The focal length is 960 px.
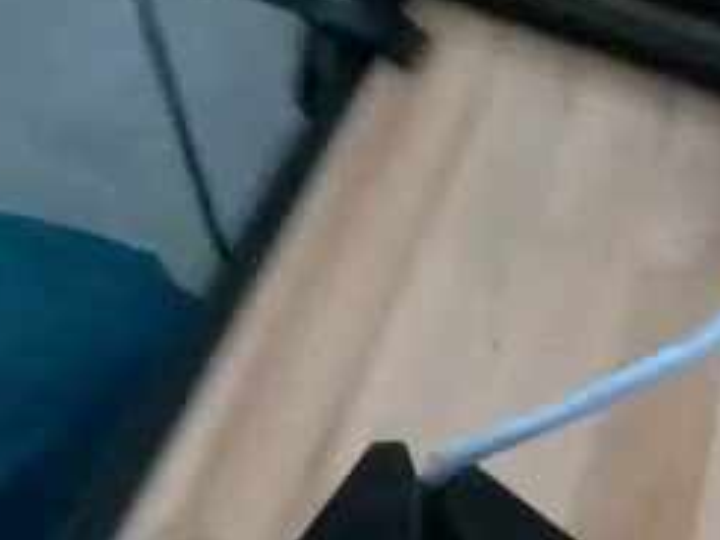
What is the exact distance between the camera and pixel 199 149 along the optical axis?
1.390 m

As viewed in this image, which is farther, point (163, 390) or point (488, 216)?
point (488, 216)

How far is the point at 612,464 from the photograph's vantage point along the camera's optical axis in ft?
1.150

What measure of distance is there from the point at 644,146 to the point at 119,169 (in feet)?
3.339

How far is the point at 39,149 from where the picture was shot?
134.9cm

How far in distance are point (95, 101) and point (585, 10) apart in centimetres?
107.0

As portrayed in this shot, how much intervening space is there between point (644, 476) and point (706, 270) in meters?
0.107

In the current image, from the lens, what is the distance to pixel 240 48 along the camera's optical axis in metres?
1.521

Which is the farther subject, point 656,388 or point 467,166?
point 467,166

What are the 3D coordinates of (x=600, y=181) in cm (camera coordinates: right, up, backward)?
(10.7, 3.9, -43.4)

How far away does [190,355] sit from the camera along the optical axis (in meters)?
0.352

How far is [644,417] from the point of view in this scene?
364 millimetres

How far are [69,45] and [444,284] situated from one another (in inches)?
48.68

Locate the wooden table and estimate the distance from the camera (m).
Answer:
[680, 526], 0.340 m

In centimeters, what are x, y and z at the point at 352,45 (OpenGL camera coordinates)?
(-0.4, 10.5, -45.9)

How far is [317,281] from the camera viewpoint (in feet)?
1.248

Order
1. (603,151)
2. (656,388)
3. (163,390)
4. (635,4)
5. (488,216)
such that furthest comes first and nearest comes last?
(635,4) → (603,151) → (488,216) → (656,388) → (163,390)

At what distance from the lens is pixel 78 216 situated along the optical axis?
1290 millimetres
